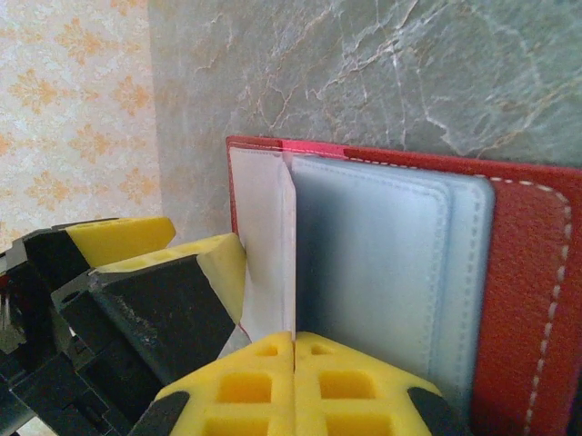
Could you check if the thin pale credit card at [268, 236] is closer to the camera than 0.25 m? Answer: yep
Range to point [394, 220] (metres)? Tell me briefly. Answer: Close to 0.080 m.
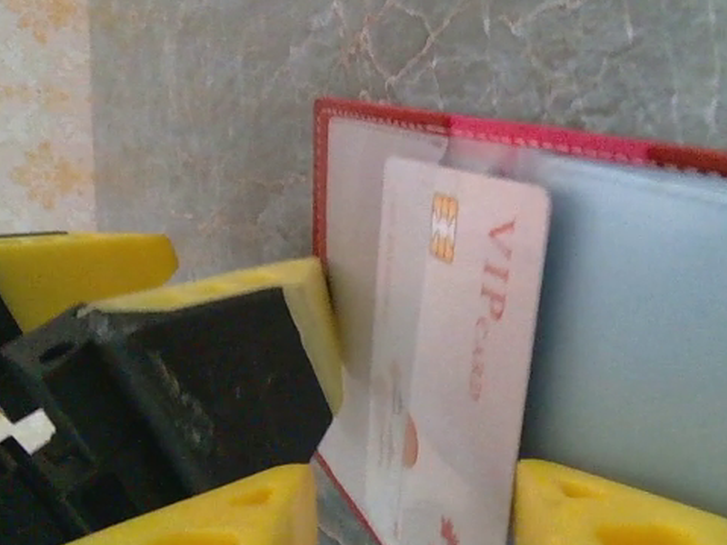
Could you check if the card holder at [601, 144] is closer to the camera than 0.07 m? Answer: nope
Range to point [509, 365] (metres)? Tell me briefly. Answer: Close to 0.095 m.
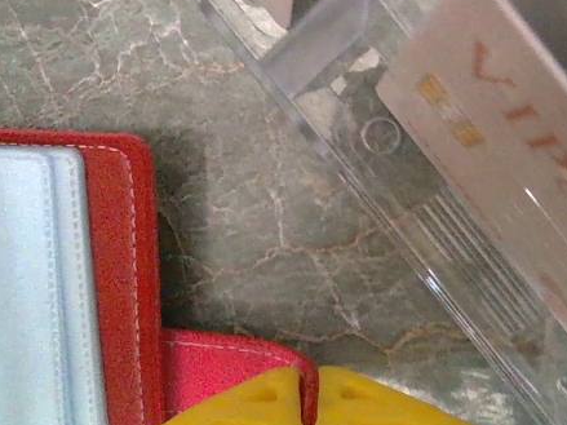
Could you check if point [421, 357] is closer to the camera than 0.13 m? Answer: yep
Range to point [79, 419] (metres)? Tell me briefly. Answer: Close to 0.099 m.
